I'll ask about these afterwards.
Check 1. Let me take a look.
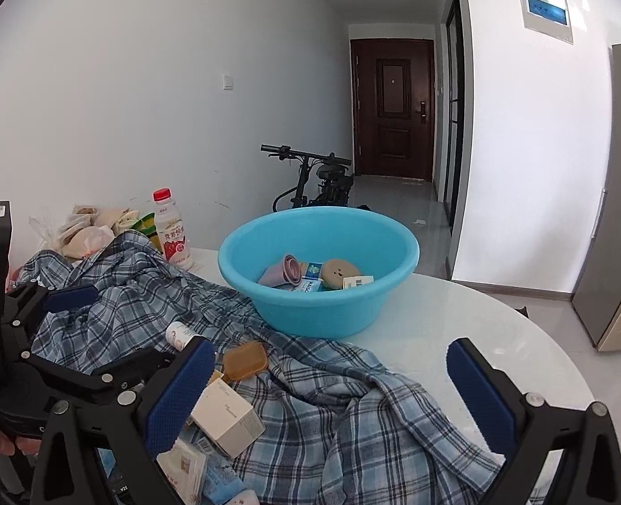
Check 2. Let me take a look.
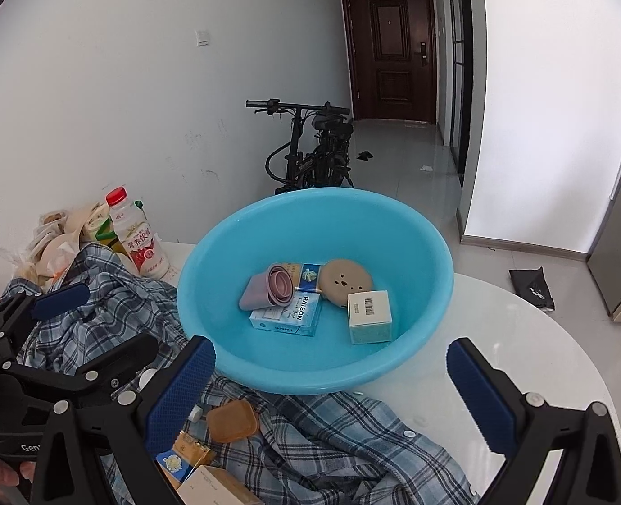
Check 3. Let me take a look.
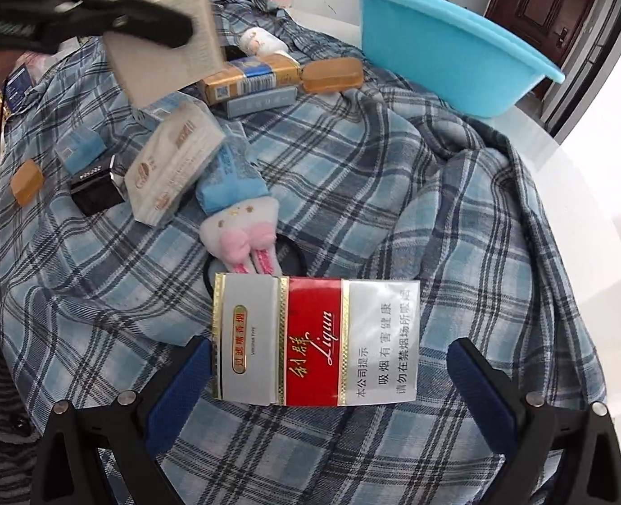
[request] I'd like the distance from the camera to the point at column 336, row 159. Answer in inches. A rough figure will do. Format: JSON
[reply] {"answer_in": 8}
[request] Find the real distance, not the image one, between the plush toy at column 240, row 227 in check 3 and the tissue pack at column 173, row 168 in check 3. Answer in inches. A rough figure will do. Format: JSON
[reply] {"answer_in": 2}
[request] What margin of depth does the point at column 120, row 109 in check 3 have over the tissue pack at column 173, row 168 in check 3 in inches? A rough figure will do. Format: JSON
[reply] {"answer_in": 3}
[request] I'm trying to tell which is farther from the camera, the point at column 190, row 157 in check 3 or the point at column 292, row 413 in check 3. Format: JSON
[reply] {"answer": "point at column 190, row 157 in check 3"}
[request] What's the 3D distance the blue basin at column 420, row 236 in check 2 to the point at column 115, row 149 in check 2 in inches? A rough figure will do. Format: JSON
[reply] {"answer_in": 38}
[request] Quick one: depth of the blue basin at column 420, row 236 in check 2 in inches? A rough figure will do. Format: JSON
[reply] {"answer_in": 12}
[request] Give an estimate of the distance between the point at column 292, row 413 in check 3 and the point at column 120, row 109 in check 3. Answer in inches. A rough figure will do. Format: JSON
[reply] {"answer_in": 12}
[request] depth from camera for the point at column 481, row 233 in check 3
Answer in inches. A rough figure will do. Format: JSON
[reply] {"answer_in": 6}
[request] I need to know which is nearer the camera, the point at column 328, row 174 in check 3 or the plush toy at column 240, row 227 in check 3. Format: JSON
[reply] {"answer": "plush toy at column 240, row 227 in check 3"}
